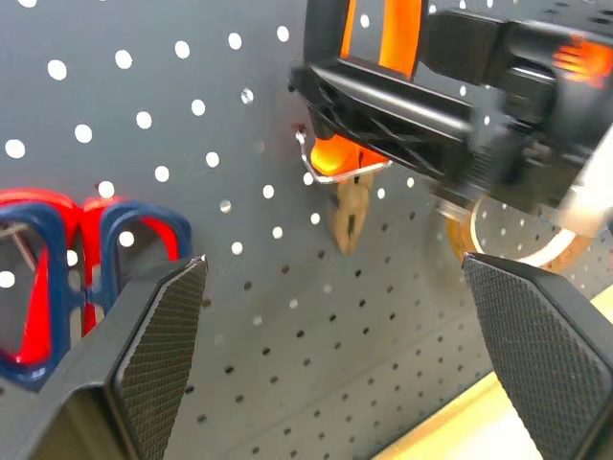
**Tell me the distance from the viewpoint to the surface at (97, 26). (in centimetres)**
14.0 cm

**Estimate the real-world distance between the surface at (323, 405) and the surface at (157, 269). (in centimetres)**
21.7 cm

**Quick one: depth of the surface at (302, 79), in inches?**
5.4 in

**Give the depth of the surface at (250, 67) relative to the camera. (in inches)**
6.7 in

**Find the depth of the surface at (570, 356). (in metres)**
0.064 m

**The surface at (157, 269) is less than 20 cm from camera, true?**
Yep

